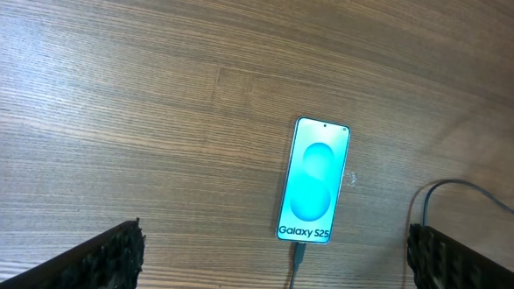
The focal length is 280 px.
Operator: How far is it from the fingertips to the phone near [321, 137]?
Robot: 0.252 meters
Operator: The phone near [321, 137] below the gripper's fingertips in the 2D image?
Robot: no
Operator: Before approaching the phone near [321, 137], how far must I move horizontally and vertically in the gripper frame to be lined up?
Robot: right by 0.049 meters, down by 0.077 meters
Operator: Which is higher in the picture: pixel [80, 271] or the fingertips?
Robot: the fingertips
